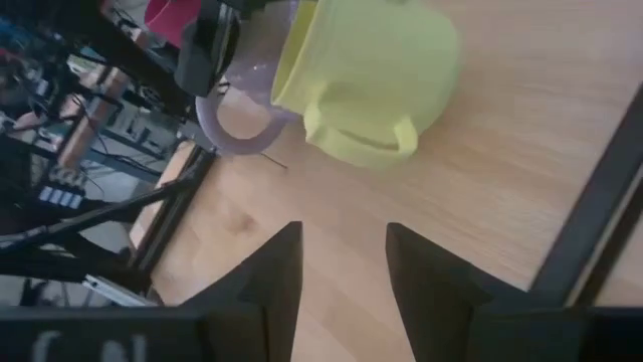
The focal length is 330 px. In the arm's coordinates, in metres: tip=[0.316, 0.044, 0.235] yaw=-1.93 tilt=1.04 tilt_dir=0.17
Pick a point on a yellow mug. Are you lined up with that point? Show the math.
Yellow mug: pixel (380, 45)
Going straight down, the gripper lands at: (523, 306)
Offset right in the picture ≈ 0.004 m
Offset up in the picture ≈ 0.114 m
Picture right, in the arm's axes = (cos(yaw), sin(yaw)) = (cos(-1.93), sin(-1.93)) = (-0.352, -0.936)
Picture up, in the arm's axes = (-sin(yaw), cos(yaw)) = (0.936, -0.352)
Move = offset right × picture right + offset up × picture up = 0.004 × (-0.352, -0.936) + 0.114 × (0.936, -0.352) = (0.105, -0.044) m
Target = tip + move = (0.316, 0.044) + (0.105, -0.044) = (0.421, 0.000) m
Length of the move = √(0.105² + (-0.044)²) = 0.114 m
Lined up (within 0.02 m)? 0.114 ≥ 0.02, so no
